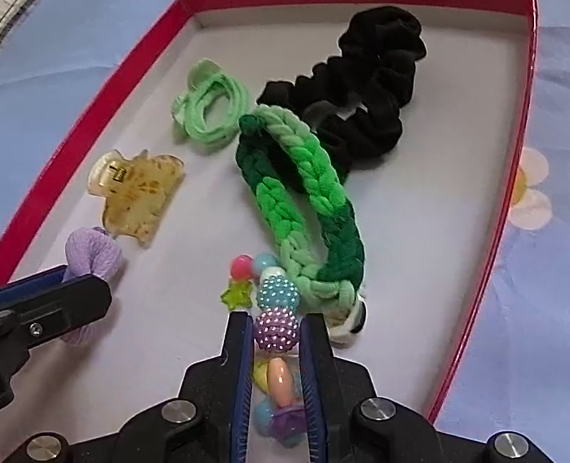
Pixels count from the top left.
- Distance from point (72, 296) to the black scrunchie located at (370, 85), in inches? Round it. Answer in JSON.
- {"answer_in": 5}
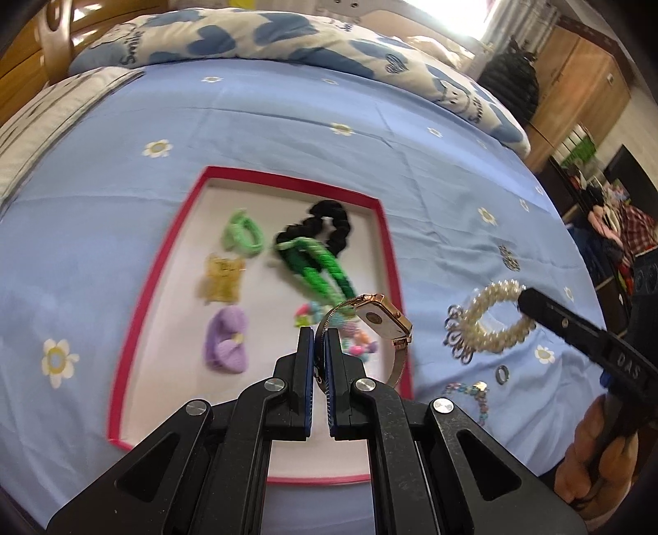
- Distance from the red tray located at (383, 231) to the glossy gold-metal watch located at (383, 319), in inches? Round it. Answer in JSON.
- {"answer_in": 6}
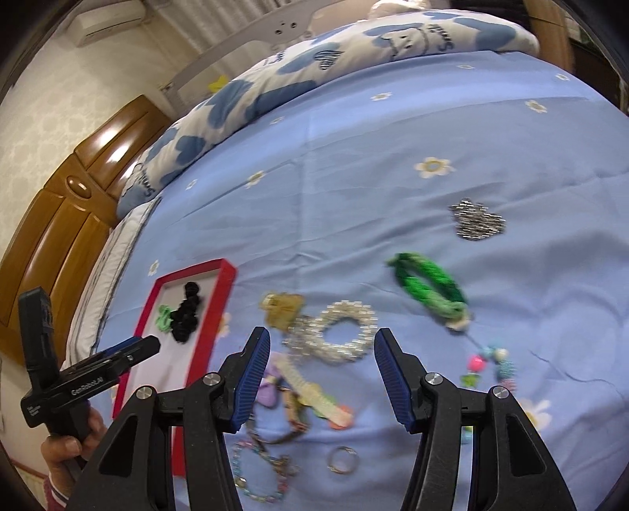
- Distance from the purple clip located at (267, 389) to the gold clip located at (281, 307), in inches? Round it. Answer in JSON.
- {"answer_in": 3}
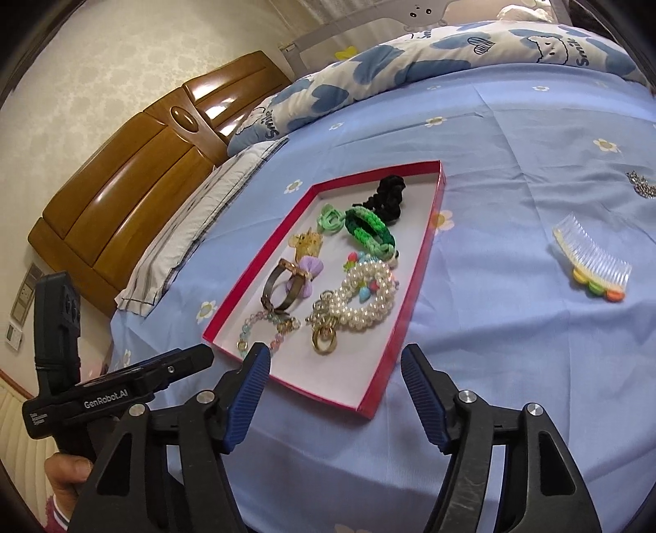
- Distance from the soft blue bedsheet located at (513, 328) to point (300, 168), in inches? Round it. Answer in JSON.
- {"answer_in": 21}
